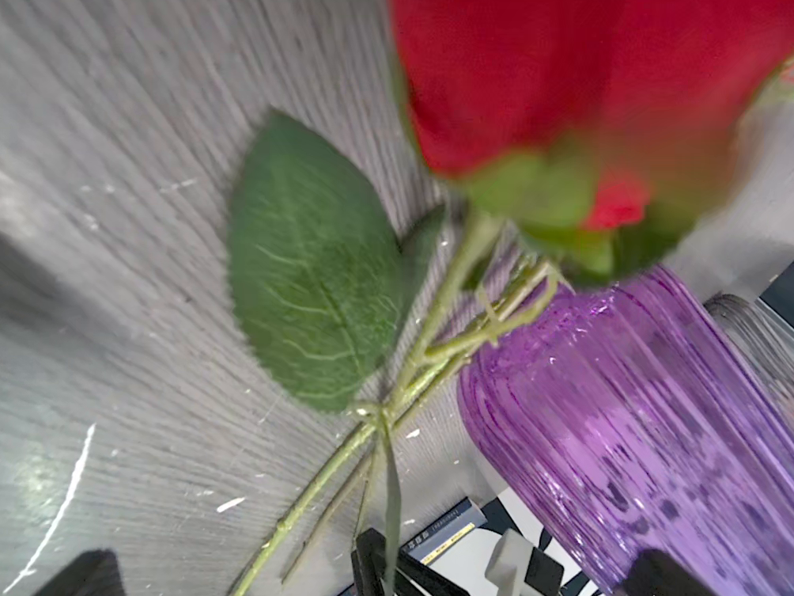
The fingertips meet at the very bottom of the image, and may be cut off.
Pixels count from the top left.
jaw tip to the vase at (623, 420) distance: 14.1cm
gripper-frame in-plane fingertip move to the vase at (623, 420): 9.8cm right; 4.5cm down
